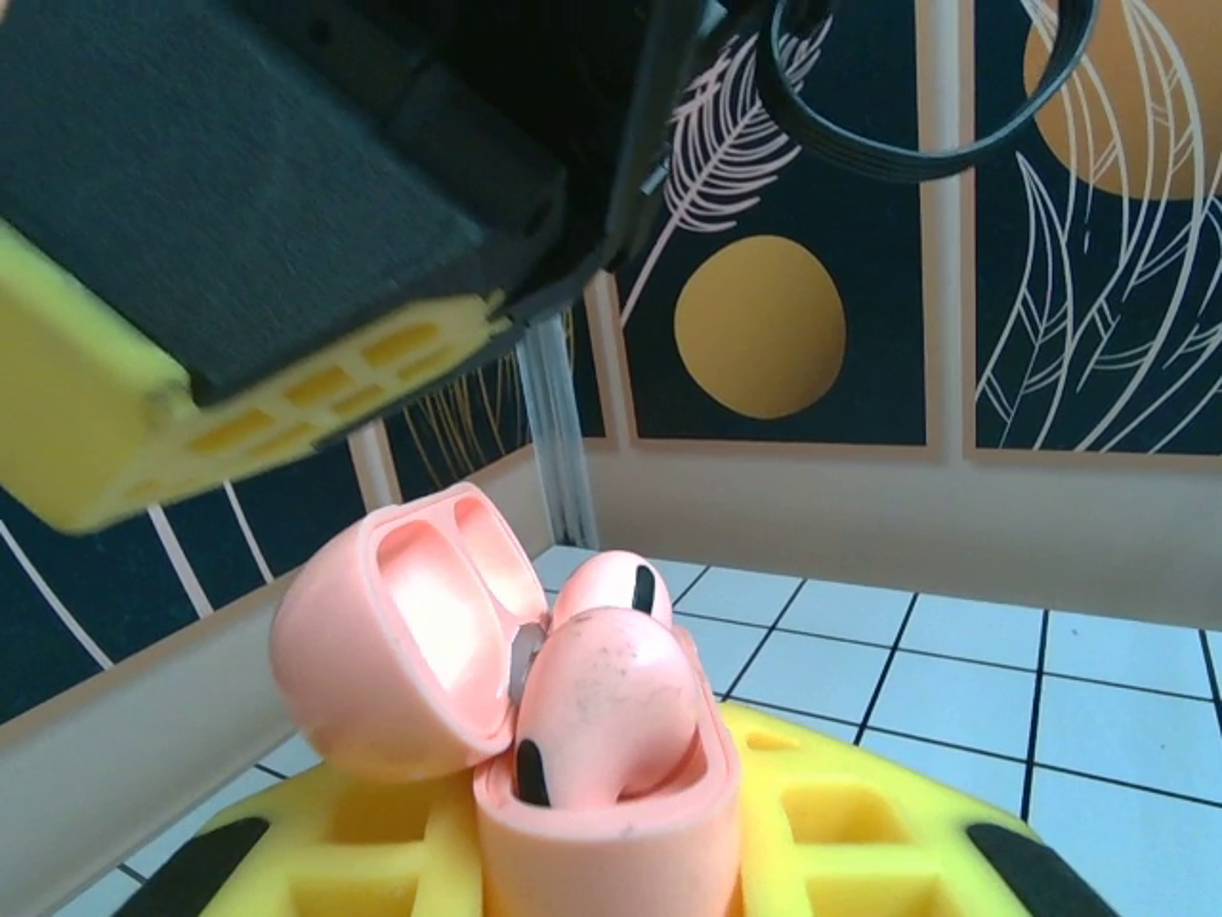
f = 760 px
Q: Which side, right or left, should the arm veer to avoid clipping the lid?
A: right
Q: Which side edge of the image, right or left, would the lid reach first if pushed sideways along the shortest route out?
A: left
